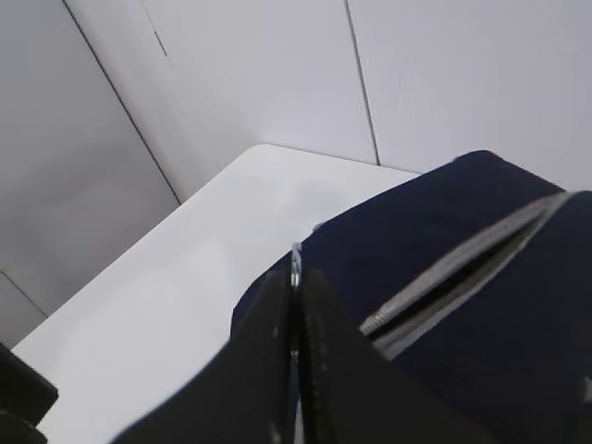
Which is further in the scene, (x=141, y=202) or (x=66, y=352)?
(x=141, y=202)

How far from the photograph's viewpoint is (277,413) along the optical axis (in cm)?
6.2

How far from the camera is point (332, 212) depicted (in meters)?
0.60

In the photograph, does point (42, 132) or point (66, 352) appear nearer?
point (66, 352)

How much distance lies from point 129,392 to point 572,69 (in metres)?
0.54

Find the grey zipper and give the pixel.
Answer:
(460, 264)

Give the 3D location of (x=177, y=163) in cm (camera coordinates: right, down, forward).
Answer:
(-28.7, -10.0, 108.0)

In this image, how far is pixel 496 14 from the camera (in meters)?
0.42

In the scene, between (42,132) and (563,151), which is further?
(42,132)

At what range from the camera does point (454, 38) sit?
46.5cm

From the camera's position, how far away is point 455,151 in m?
0.56

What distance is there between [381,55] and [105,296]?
466 mm

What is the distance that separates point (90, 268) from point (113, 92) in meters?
0.40

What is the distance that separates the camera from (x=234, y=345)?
8.2 cm

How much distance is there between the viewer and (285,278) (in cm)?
11.1

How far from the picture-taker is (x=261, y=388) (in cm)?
6.9

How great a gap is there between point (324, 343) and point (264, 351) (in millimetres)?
11

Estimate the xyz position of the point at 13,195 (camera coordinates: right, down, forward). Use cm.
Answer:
(-55.5, -1.9, 89.3)
